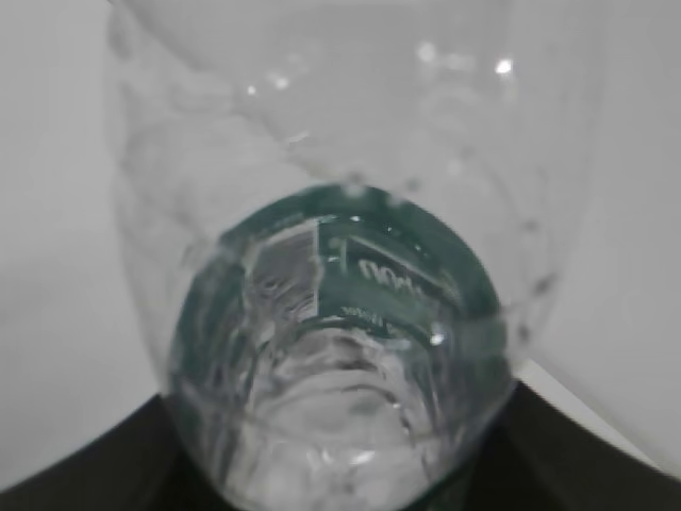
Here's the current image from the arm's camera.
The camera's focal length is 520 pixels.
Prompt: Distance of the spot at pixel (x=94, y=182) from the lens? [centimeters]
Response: 45.6cm

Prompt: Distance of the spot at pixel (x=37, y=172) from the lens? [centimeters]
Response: 43.9cm

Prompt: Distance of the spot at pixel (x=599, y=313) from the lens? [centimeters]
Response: 44.8cm

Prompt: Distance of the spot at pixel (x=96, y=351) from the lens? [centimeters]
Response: 35.6cm

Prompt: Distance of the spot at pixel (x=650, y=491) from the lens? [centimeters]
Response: 6.2cm

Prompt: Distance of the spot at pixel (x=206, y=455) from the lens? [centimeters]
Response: 8.6cm

